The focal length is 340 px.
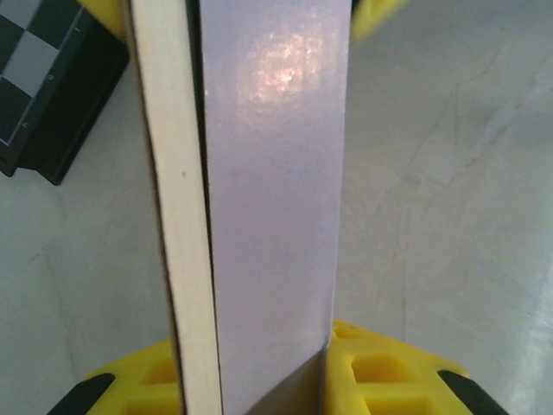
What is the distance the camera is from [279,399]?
2.63 inches

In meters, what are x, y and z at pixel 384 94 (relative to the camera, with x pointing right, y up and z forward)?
(0.072, 0.073, 0.216)

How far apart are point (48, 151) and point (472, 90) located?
30.3 cm

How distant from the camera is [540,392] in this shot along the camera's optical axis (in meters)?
0.177

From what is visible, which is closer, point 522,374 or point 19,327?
point 522,374

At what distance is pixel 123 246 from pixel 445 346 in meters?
0.230

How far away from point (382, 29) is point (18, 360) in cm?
37.7

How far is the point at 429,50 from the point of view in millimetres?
211

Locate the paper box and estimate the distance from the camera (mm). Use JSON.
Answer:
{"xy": [272, 216], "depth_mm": 60}

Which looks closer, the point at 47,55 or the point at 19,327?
the point at 47,55

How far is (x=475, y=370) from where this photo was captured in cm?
18.6

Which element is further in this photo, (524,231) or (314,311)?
(524,231)

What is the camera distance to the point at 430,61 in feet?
0.688

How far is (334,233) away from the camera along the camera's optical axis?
6.5 cm

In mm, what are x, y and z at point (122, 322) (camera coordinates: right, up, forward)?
(-112, -86, 254)

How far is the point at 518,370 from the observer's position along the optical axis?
18.1 centimetres

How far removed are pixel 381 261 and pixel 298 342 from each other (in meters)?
0.154

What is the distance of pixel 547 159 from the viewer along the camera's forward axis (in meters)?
0.187
